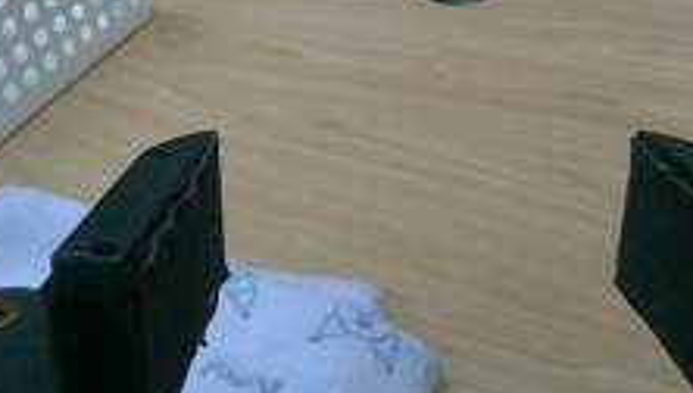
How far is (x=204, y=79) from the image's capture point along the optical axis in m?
0.378

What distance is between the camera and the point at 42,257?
25.7cm

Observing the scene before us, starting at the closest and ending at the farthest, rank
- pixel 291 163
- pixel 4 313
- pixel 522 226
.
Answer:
1. pixel 4 313
2. pixel 522 226
3. pixel 291 163

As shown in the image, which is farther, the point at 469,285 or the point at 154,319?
the point at 469,285

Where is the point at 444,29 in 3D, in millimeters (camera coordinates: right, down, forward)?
(58, -99, 391)

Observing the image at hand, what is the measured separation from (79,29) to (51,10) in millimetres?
23

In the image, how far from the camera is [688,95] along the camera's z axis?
0.328m

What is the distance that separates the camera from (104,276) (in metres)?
0.069

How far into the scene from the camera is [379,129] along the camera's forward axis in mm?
331

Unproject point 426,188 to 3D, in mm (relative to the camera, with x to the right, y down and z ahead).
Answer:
(35, -4, 299)

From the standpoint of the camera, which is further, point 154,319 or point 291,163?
point 291,163

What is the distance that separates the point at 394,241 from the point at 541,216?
0.202ft

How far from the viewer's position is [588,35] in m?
0.373

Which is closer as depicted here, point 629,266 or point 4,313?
point 4,313

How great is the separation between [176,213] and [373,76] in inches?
11.50

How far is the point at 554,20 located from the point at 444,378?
241mm

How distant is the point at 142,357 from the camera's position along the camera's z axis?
0.072 m

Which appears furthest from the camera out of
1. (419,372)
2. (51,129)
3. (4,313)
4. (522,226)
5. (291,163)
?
(51,129)

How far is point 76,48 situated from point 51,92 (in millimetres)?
28

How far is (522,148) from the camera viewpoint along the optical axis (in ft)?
1.022

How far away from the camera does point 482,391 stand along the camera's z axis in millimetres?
229

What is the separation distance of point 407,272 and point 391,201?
0.040 metres

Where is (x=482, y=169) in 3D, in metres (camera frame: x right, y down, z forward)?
(0.061, -0.012, 0.304)
